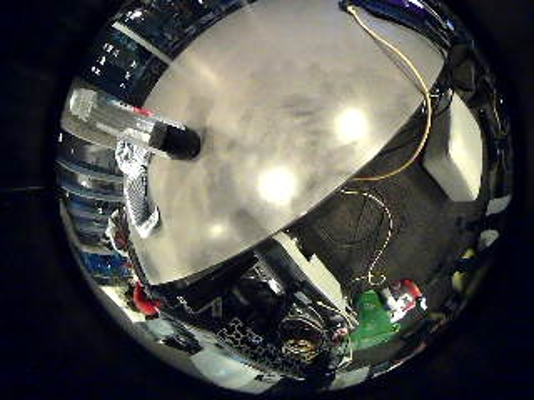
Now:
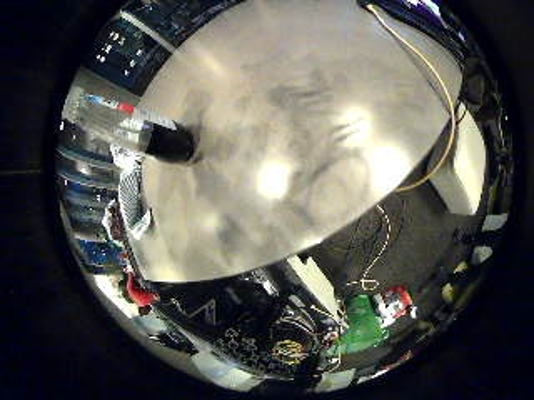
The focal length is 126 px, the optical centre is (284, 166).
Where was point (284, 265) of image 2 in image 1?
[288, 263]
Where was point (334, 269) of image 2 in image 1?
[339, 265]
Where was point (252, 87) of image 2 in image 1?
[250, 92]
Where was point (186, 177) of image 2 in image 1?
[192, 175]
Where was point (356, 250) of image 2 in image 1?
[359, 245]
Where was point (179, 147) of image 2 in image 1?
[186, 148]
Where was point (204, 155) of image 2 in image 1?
[209, 154]
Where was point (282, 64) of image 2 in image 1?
[275, 70]
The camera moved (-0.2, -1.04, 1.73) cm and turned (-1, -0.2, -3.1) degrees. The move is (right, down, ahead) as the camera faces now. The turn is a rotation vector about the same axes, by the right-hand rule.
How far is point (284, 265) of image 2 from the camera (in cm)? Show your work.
Match in image 1: (288, 263)
Lens distortion: too large to triangulate
Depth ≈ 39.5 cm
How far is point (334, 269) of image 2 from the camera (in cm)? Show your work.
Match in image 1: (339, 265)
Lens distortion: too large to triangulate
Depth ≈ 61.3 cm
